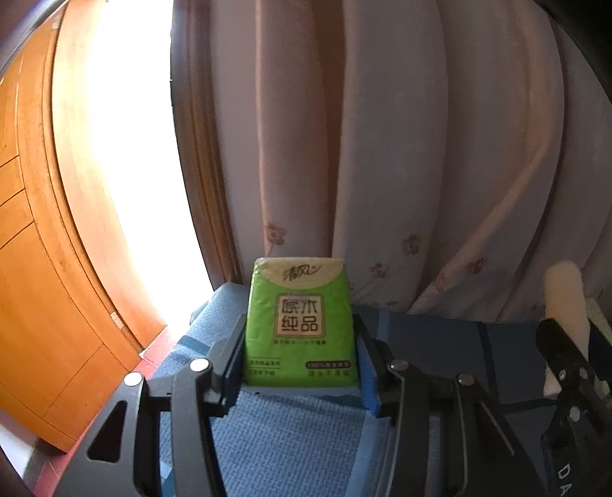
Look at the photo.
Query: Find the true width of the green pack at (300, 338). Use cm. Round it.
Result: Approximately 5 centimetres.
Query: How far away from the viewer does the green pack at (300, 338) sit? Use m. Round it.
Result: Approximately 0.09 metres.
